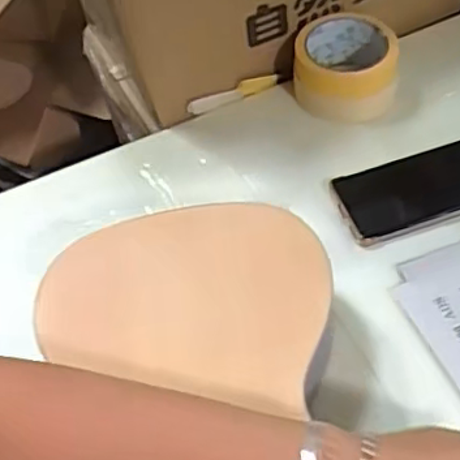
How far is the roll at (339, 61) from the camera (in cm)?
69.7
